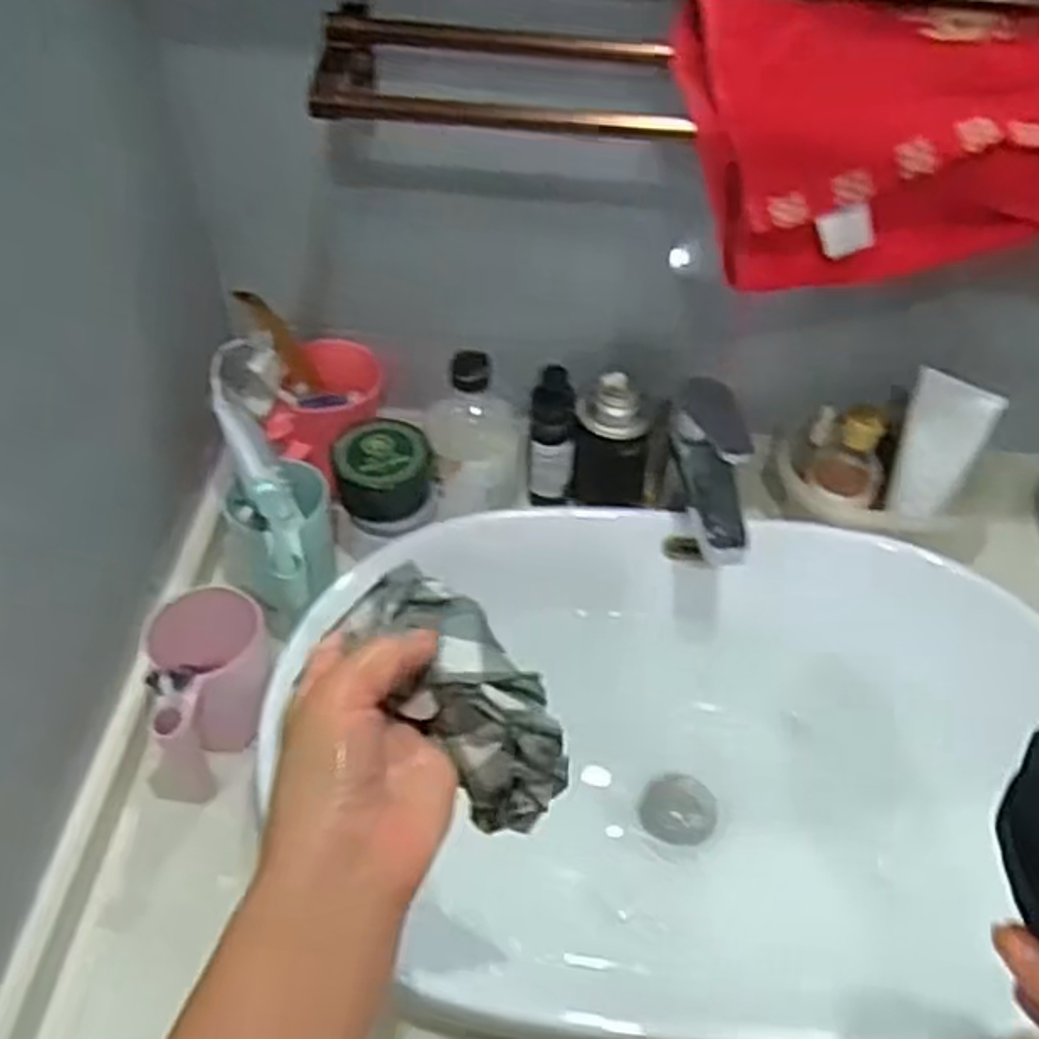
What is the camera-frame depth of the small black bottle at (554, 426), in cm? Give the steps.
Edges: (553, 364), (549, 505)
Real size across the line of sight ≈ 11.6 cm
Apparent size = sqrt((553 - 549)^2 + (505 - 364)^2) = 141 px
Focal length ≈ 1030 px
Depth = focal length * real size / apparent size = 1030 * 11.6 / 141 = 84.7 cm
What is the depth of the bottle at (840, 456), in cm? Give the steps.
Edges: (858, 406), (858, 507)
Real size across the line of sight ≈ 8.1 cm
Apparent size = 507 - 406 = 101 px
Depth = focal length * real size / apparent size = 1030 * 8.1 / 101 = 82.6 cm
